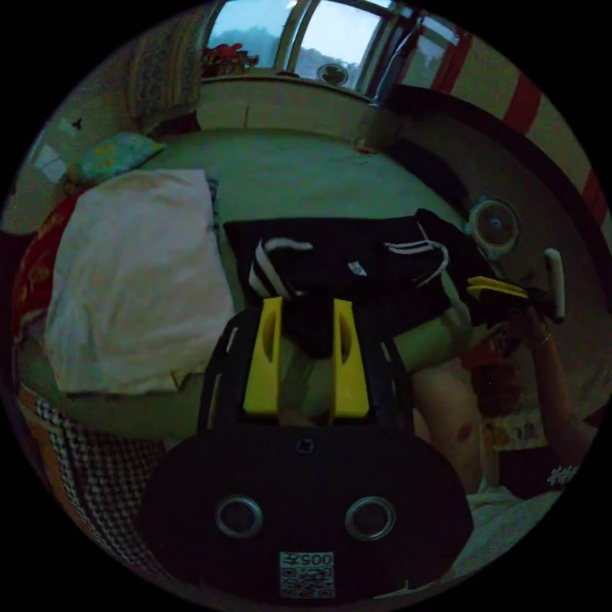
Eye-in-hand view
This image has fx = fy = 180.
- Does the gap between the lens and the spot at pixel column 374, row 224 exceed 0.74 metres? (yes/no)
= no
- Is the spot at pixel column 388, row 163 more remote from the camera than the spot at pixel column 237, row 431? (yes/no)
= yes
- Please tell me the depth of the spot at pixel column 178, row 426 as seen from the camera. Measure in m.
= 0.241
